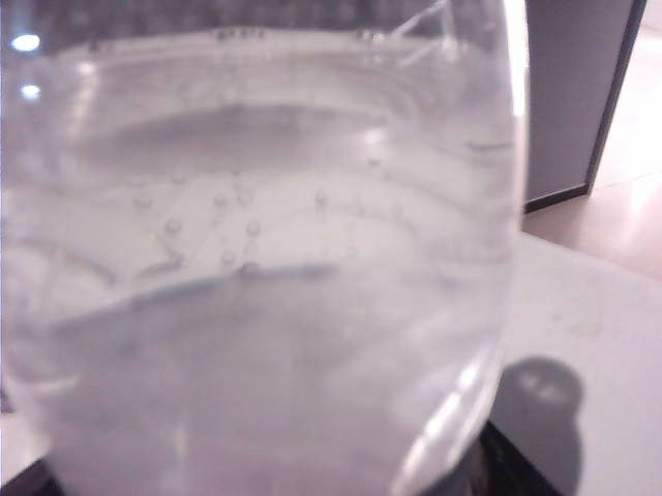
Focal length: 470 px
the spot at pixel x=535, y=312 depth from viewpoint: 1 ft
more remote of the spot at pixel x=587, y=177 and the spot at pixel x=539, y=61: the spot at pixel x=587, y=177
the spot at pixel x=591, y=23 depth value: 5 ft
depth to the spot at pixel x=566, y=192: 7 ft
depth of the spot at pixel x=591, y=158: 7 ft
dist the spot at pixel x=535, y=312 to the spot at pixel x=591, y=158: 7 ft
